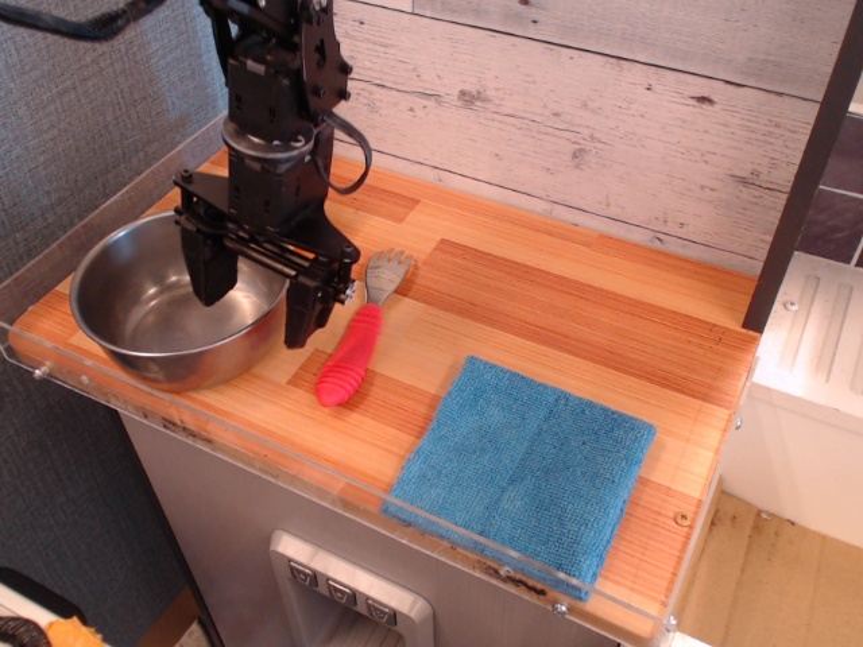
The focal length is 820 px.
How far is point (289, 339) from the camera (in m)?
0.411
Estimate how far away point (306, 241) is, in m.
0.378
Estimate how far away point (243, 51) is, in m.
0.335
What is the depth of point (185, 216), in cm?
40.1
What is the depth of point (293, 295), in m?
0.390
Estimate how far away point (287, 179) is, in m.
0.366
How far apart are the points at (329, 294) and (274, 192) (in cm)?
5.7
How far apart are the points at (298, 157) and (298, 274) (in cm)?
5.9
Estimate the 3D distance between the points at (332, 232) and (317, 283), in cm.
2.6
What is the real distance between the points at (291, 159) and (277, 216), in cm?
3.1
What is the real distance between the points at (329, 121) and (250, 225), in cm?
6.0
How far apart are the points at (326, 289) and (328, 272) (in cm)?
0.9
